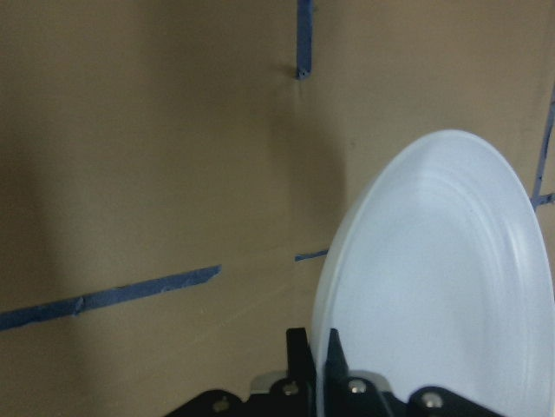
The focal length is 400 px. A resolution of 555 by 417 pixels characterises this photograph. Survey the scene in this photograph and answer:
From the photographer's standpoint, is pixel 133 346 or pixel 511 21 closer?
pixel 133 346

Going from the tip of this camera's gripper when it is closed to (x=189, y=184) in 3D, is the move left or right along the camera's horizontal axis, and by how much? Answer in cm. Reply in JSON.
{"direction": "left", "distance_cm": 6.4}

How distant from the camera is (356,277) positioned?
0.682 feet

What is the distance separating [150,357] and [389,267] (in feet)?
0.52

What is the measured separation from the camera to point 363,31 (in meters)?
0.24

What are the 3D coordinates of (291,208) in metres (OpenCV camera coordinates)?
(0.008, -0.001, 0.261)

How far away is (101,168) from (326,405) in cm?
15.7

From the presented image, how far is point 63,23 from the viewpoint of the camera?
18.1cm

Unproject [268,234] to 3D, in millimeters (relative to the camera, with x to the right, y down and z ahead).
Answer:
(-7, 15, 259)

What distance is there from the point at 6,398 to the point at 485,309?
277 mm

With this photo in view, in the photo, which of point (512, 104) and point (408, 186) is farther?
point (512, 104)

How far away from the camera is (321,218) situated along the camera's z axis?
0.27 metres

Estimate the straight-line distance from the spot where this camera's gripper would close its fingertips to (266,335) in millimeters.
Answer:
130

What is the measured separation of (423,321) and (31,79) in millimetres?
235

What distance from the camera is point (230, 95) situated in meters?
0.22

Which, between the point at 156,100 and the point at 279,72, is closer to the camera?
the point at 156,100

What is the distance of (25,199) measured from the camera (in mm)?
196

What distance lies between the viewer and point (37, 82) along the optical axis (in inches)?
7.23

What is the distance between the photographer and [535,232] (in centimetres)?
23.9

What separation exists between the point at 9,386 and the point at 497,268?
0.929 feet

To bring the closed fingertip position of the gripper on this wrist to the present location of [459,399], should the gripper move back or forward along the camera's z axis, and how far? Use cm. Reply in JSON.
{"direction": "back", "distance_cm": 5.4}

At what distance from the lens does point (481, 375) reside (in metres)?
0.25

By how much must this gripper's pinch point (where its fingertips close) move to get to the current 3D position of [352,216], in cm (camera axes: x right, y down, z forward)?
(2.1, -5.4, 2.6)

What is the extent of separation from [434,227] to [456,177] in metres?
0.03

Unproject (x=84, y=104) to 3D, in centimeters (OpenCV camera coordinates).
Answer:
(-9.4, -5.1, 19.4)

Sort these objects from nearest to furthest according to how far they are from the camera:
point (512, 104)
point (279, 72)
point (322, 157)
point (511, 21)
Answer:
point (279, 72), point (322, 157), point (511, 21), point (512, 104)

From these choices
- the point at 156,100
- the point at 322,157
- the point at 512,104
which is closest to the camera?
the point at 156,100
